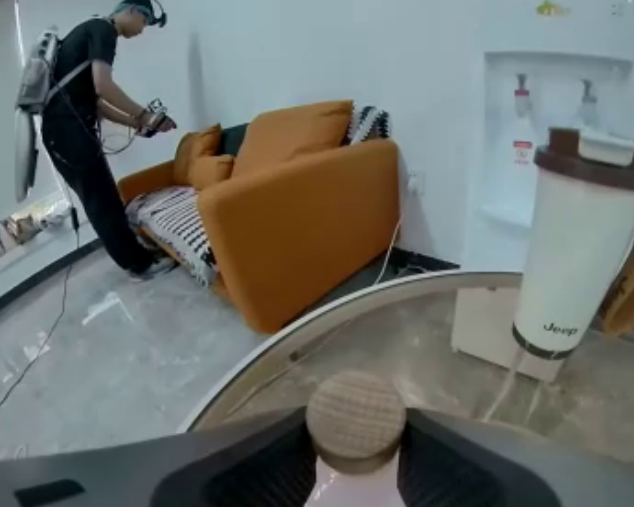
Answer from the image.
What's the camera depth reading for the table near column 329, row 335 (millimeters)? Not visible? Then just say "skip". 312 millimetres
What's the camera's distance to the round cork-coloured cap (millimeters)? Not visible? Then just say "skip". 86 millimetres
Give a pixel on an orange sofa, and its distance along the optical axis in millimeters. Not visible? Then just say "skip". column 294, row 214, 695 millimetres
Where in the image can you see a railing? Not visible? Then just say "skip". skip
closest to cam between pixel column 434, row 469 and pixel column 361, row 105? Pixel column 434, row 469
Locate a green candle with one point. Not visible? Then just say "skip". skip
If I'm looking through this camera, how far away is pixel column 250, row 127 (millimeters)? 1173 millimetres
